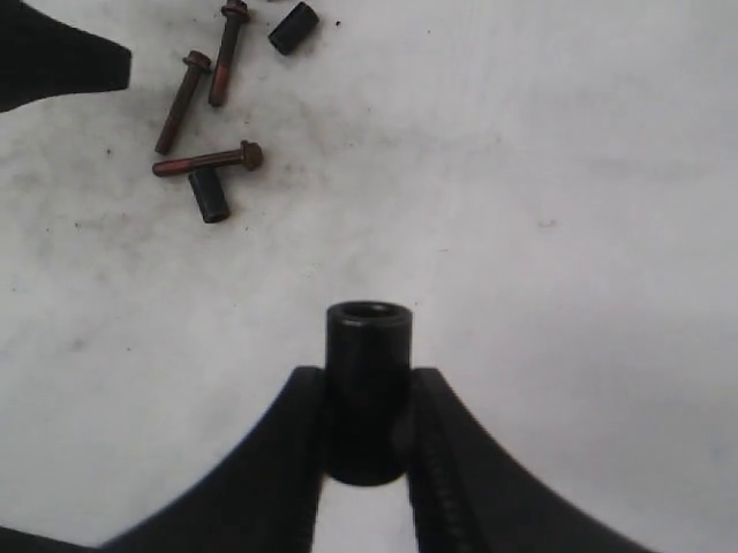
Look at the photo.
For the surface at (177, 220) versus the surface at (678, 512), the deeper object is the surface at (177, 220).
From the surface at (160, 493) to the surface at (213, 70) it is 282 millimetres.
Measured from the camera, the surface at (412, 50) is 391 millimetres away.
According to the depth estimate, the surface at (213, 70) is 398 millimetres from the camera.
